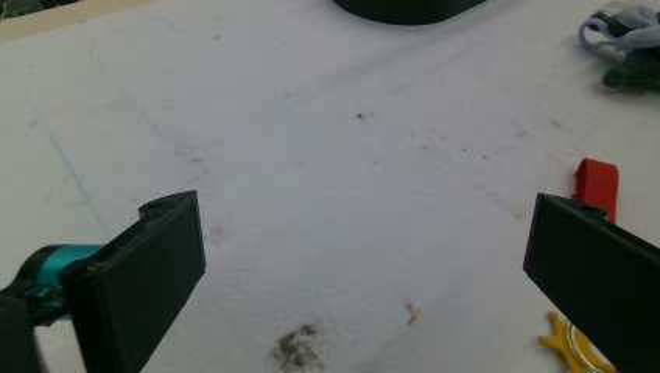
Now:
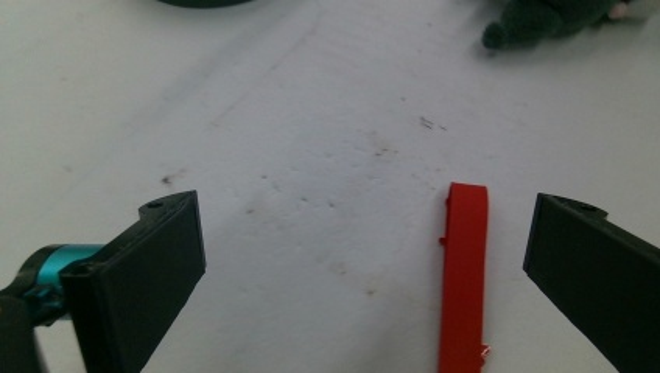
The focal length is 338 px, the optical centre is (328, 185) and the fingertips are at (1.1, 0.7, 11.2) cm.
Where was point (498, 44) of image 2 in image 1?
[618, 83]
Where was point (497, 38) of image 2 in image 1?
[618, 77]
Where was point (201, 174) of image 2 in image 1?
[386, 118]
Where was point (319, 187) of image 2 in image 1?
[476, 145]
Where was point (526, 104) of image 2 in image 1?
[638, 129]
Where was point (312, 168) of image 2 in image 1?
[469, 133]
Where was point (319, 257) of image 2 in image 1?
[478, 186]
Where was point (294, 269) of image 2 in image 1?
[459, 189]
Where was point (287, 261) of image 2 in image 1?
[453, 183]
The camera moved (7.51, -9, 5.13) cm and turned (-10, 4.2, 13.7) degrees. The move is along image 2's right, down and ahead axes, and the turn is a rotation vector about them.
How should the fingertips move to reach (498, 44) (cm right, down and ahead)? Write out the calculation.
Match in image 1: (618, 83)
Lens distortion: small
Corrected for the turn = (618, 83) rotated by (10, -4.2, -13.7) degrees = (561, -44)
Shift in y = -44 − 44 = -88 px
Pixels from centre = -44 − 185 = -229 px
Depth = (focal length × move down − pixels from centre × move ahead) / shift = (338 × (-9) − (-229) × 5.13) / (-88) = (-3042 − (-1174.77)) / (-88) = -1867.23 / (-88) = 21.2 cm
Right of the camera ≈ 10.8 cm
Down from the camera ≈ -9.0 cm
From the fingertips = (right, down, depth) − fingertips = (10.8, -9.0, 21.2) − (1.1, 0.7, 11.2) = (9.7, -9.7, 10.0) cm
Would the fingertips close on that exact spot? no
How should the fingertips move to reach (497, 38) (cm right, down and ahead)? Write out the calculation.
Match in image 1: (618, 77)
Lens distortion: small
Corrected for the turn = (618, 77) rotated by (10, -4.2, -13.7) degrees = (560, -51)
Shift in y = -51 − 38 = -89 px
Pixels from centre = -51 − 185 = -236 px
Depth = (focal length × move down − pixels from centre × move ahead) / shift = (338 × (-9) − (-236) × 5.13) / (-89) = (-3042 − (-1210.68)) / (-89) = -1831.32 / (-89) = 20.6 cm
Right of the camera ≈ 10.4 cm
Down from the camera ≈ -9.1 cm
From the fingertips = (right, down, depth) − fingertips = (10.4, -9.1, 20.6) − (1.1, 0.7, 11.2) = (9.3, -9.8, 9.4) cm
Would the fingertips close on that exact spot? no
